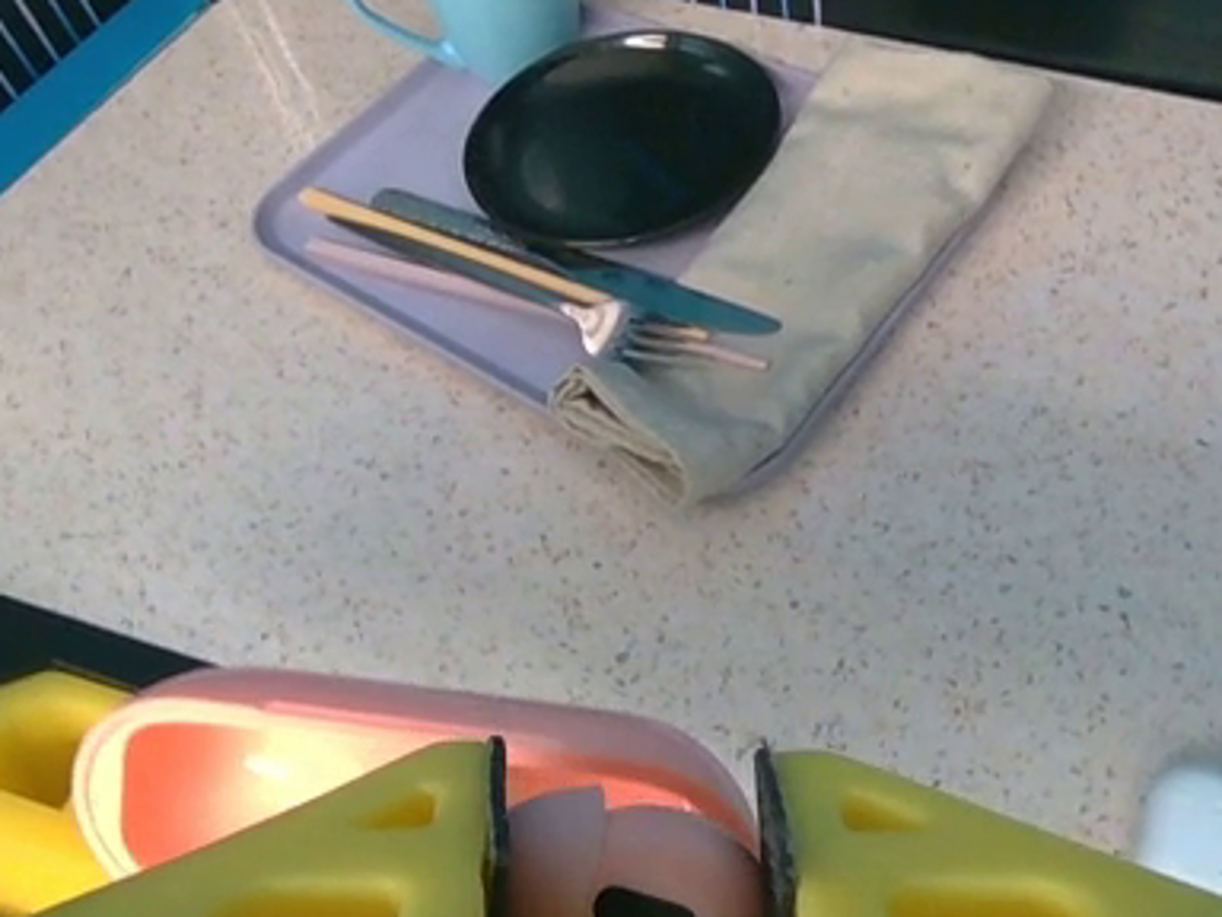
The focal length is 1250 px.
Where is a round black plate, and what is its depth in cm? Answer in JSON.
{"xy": [628, 135], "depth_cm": 58.9}
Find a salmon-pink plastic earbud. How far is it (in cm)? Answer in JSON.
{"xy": [634, 905], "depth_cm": 8.4}
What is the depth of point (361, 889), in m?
0.070
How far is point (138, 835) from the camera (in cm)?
10.9
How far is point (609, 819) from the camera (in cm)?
8.9
